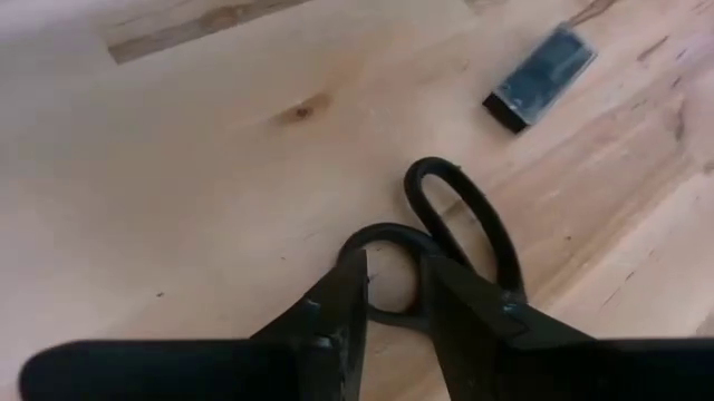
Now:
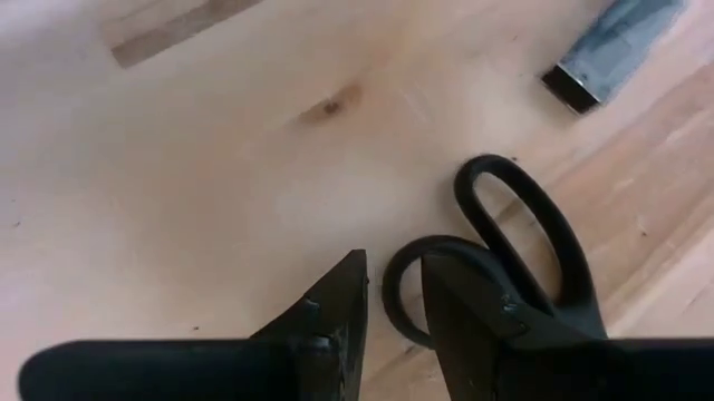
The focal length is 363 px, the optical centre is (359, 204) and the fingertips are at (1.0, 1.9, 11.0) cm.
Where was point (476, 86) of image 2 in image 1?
[428, 105]
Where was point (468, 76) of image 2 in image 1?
[421, 97]
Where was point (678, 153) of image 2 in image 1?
[597, 172]
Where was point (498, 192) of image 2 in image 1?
[443, 192]
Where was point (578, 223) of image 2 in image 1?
[513, 226]
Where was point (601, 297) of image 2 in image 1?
[530, 290]
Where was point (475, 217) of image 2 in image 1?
[421, 210]
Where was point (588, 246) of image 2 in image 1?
[520, 247]
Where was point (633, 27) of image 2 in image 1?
[555, 67]
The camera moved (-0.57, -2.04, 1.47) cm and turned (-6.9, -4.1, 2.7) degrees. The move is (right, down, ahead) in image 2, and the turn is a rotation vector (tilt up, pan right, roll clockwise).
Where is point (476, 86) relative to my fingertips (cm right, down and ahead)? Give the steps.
Match in image 1: (428, 105)
Lens distortion: small
Without the rotation = (428, 105) rotated by (6.9, 4.1, -2.7) degrees = (453, 50)
Shift in y = 50 − 86 = -36 px
Pixels from centre = 50 − 204 = -154 px
Depth = (focal length × move down − pixels from centre × move ahead) / shift = (363 × (-2.04) − (-154) × 1.47) / (-36) = (-740.52 − (-226.38)) / (-36) = -514.14 / (-36) = 14.3 cm
Right of the camera = (x − centre x) × depth / focal length = (476 − 359) × 14.3 / 363 = 4.6 cm
Down from the camera = (y − centre y) × depth / focal length = (86 − 204) × 14.3 / 363 = -4.6 cm
From the fingertips = (right, down, depth) − fingertips = (4.6, -4.6, 14.3) − (1.0, 1.9, 11.0) = (3.6, -6.5, 3.3) cm
Between the fingers? no
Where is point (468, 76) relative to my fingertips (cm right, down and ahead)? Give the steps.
Match in image 1: (421, 97)
Lens distortion: small
Without the rotation = (421, 97) rotated by (6.9, 4.1, -2.7) degrees = (445, 42)
Shift in y = 42 − 76 = -34 px
Pixels from centre = 42 − 204 = -162 px
Depth = (focal length × move down − pixels from centre × move ahead) / shift = (363 × (-2.04) − (-162) × 1.47) / (-34) = (-740.52 − (-238.14)) / (-34) = -502.38 / (-34) = 14.8 cm
Right of the camera = (x − centre x) × depth / focal length = (468 − 359) × 14.8 / 363 = 4.4 cm
Down from the camera = (y − centre y) × depth / focal length = (76 − 204) × 14.8 / 363 = -5.2 cm
From the fingertips = (right, down, depth) − fingertips = (4.4, -5.2, 14.8) − (1.0, 1.9, 11.0) = (3.4, -7.1, 3.8) cm
Between the fingers? no
